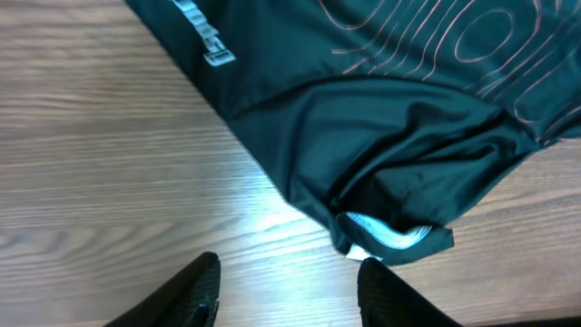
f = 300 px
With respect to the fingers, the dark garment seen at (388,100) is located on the right.
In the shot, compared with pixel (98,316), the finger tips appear higher.
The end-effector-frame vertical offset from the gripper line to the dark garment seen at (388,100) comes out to 0.023 m up.
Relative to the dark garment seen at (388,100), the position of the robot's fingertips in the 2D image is lower.
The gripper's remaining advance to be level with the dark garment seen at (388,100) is 0.130 m.
